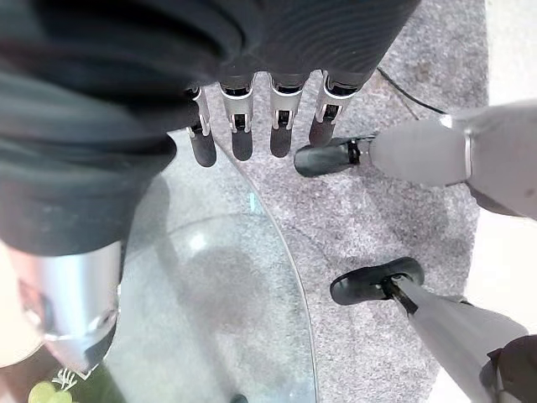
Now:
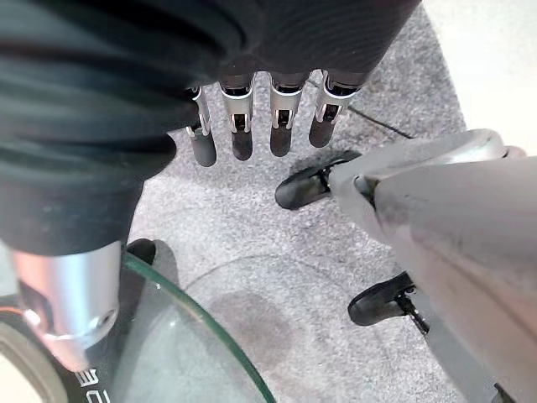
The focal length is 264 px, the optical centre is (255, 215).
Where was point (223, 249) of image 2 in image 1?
[224, 200]
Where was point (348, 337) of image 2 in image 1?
[323, 312]
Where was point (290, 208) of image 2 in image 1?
[305, 174]
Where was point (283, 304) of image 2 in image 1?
[268, 269]
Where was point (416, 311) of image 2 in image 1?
[402, 294]
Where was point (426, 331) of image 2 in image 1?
[413, 310]
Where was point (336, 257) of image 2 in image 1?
[334, 233]
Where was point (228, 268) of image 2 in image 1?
[223, 220]
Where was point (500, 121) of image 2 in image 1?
hidden
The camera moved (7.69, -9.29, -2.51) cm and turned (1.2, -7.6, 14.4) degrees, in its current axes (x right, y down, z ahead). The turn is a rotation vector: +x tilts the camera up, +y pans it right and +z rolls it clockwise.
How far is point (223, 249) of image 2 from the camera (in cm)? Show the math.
In image 1: (224, 200)
Lens distortion: small
Corrected for the turn = (224, 200) rotated by (-1.2, 7.6, -14.4) degrees = (257, 209)
Parallax in y = 209 - 249 = -40 px
Pixels from centre = 209 - 215 = -6 px
Depth = (focal length × move down - pixels from centre × move ahead) / parallax = (264 × (-9.29) - (-6) × (-2.51)) / (-40) = (-2452.56 - 15.06) / (-40) = -2467.62 / (-40) = 61.7 cm
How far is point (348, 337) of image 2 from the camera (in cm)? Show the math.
In image 1: (323, 312)
Lens distortion: small
Corrected for the turn = (323, 312) rotated by (-1.2, 7.6, -14.4) degrees = (387, 298)
Parallax in x = 387 - 348 = 39 px
Pixels from centre = 387 - 255 = 132 px
Depth = (focal length × move right - pixels from centre × move ahead) / parallax = (264 × 7.69 - 132 × (-2.51)) / 39 = (2030.16 - (-331.32)) / 39 = 2361.48 / 39 = 60.6 cm
